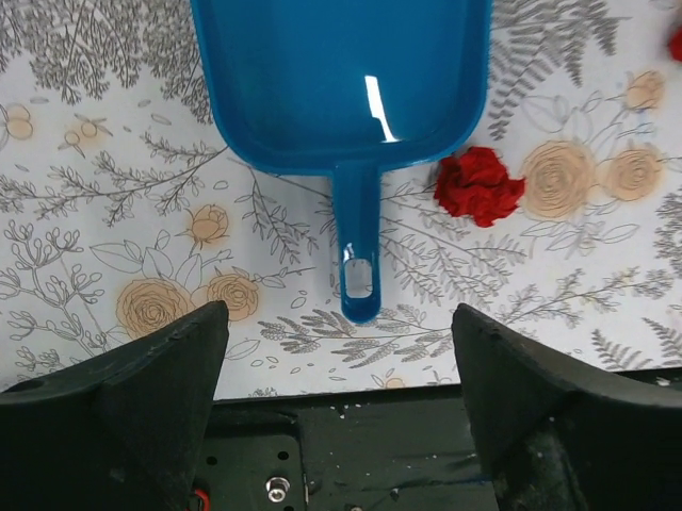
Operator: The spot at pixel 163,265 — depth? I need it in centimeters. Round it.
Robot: 21
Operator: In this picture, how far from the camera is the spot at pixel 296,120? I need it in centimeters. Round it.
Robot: 19
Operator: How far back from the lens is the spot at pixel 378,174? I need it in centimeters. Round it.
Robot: 18
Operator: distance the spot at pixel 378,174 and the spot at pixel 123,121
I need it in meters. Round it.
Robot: 0.12
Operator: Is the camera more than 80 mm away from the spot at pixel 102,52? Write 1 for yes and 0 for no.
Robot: 1
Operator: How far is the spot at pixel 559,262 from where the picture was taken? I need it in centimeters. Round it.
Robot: 22
